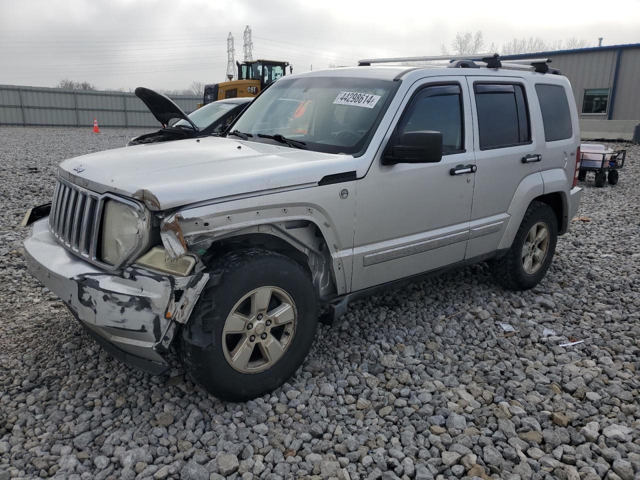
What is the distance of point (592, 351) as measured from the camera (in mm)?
3906

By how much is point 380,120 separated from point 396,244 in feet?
2.86

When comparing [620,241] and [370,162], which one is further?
[620,241]

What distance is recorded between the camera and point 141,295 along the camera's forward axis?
8.57 ft

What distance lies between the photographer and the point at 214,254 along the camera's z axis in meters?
3.00

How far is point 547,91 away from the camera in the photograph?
4961mm

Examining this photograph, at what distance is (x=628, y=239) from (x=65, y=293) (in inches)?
276

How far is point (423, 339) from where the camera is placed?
4.05 metres

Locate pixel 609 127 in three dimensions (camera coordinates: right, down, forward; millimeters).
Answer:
(12760, -4965, 22719)

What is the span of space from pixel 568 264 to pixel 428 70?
10.7ft

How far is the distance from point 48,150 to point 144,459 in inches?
608

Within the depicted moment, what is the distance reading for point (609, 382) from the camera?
3471 mm

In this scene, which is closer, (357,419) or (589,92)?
(357,419)

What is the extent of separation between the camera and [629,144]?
21547 mm

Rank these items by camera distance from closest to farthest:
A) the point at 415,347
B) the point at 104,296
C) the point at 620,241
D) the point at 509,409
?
the point at 104,296 → the point at 509,409 → the point at 415,347 → the point at 620,241

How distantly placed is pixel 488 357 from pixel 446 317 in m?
0.70

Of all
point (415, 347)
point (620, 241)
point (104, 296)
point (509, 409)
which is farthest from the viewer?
point (620, 241)

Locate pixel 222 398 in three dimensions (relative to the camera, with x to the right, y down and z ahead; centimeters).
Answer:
(-57, 92, 298)

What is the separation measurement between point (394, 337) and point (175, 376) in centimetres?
167

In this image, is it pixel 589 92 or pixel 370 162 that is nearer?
pixel 370 162

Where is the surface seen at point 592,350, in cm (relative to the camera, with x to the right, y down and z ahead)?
(207, 84, 392)

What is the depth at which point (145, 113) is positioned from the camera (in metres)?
32.9

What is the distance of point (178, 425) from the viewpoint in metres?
2.92
